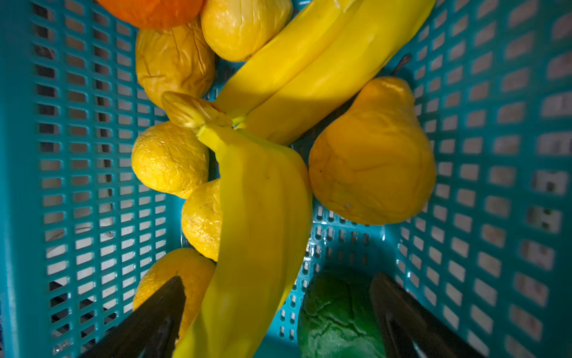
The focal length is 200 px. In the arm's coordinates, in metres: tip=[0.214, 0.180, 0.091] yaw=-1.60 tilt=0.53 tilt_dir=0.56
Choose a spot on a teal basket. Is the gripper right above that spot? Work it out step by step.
Teal basket: at (464, 155)
Spot straight below the gripper: (275, 284)
Offset right in the image ≈ 0.081 m
Offset up in the image ≈ 0.056 m
Image right, in the arm's axes = (cos(yaw), sin(yaw)) = (cos(-1.60), sin(-1.60)) = (-0.029, -1.000)
Image up, in the arm's axes = (-sin(yaw), cos(yaw)) = (1.000, -0.029)
Move = offset right * image right + offset up * image up = 0.081 * (-0.029, -1.000) + 0.056 * (1.000, -0.029) = (0.054, -0.083) m
Target = tip + move = (0.214, 0.180) + (0.054, -0.083) = (0.268, 0.097) m
Length of the move = sqrt(0.054^2 + (-0.083)^2) = 0.099 m
Lined up (within 0.02 m)? 0.099 >= 0.02, so no
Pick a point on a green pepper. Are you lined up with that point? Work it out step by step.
Green pepper: at (337, 316)
Spot straight below the gripper: (275, 284)
Offset right in the image ≈ 0.028 m
Offset up in the image ≈ -0.028 m
Image right, in the arm's axes = (cos(yaw), sin(yaw)) = (cos(-1.60), sin(-1.60)) = (-0.029, -1.000)
Image up, in the arm's axes = (-sin(yaw), cos(yaw)) = (1.000, -0.029)
Move = offset right * image right + offset up * image up = 0.028 * (-0.029, -1.000) + (-0.028) * (1.000, -0.029) = (-0.029, -0.027) m
Target = tip + move = (0.214, 0.180) + (-0.029, -0.027) = (0.185, 0.153) m
Length of the move = sqrt((-0.029)^2 + (-0.027)^2) = 0.040 m
Lined up (within 0.02 m)? 0.040 >= 0.02, so no
